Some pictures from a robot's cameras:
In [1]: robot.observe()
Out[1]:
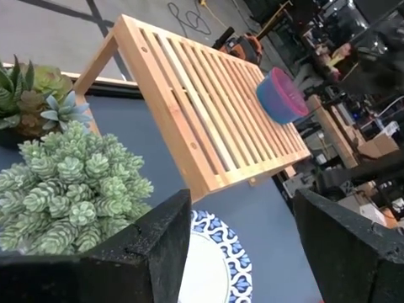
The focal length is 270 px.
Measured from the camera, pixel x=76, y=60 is 1.641 m away.
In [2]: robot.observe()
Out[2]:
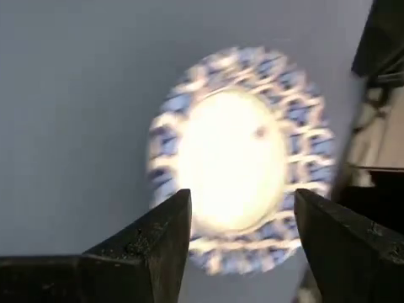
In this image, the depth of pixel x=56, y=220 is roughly 0.199 m.
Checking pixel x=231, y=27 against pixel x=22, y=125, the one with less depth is pixel x=22, y=125.
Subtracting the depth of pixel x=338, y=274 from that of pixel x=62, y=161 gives 0.127 m.
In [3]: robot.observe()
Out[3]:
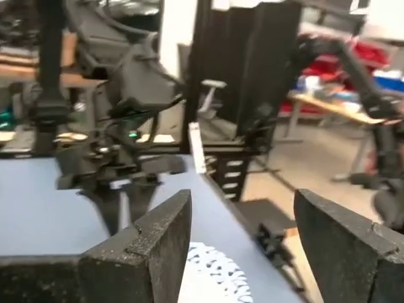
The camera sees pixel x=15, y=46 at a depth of 2.197 m.
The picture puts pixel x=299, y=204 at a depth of 0.098 m.
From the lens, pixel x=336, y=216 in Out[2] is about 0.076 m away.
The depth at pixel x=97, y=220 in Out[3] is 0.504 m.
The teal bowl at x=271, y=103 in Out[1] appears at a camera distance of 0.523 m.
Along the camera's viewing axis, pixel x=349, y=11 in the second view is 0.367 m out.
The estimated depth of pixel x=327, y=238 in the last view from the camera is 0.077 m.
